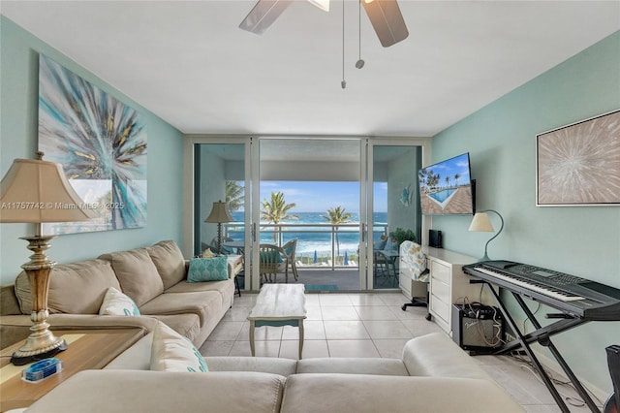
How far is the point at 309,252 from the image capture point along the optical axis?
5.32 m

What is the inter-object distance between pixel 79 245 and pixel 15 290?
64 cm

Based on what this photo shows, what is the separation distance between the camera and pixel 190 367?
1022 mm

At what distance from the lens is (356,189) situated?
445 centimetres

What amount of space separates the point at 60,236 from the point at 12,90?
1.05m

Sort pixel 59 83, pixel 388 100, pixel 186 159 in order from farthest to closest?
1. pixel 186 159
2. pixel 388 100
3. pixel 59 83

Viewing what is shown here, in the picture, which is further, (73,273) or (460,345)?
(460,345)

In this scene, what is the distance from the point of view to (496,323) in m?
2.55

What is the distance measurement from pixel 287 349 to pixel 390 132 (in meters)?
3.37

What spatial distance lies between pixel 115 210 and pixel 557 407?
3986 millimetres

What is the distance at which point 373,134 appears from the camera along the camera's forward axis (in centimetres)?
424

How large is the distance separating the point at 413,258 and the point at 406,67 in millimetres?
2304

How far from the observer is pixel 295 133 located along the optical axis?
4.19 metres

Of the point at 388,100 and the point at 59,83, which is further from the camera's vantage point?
the point at 388,100

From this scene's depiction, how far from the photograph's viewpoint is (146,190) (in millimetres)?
3199

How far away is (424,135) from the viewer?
169 inches

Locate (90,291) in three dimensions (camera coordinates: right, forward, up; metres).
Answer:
(-1.63, 1.94, -0.63)

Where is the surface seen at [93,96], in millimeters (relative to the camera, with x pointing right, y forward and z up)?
(-1952, 2361, 992)

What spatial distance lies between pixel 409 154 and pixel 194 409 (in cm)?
456

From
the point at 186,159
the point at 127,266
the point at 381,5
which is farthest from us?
the point at 186,159

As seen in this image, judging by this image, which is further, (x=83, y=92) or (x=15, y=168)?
(x=83, y=92)

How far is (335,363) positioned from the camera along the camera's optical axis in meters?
1.48

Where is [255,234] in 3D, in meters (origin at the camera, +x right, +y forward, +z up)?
(-0.90, 4.32, -0.46)
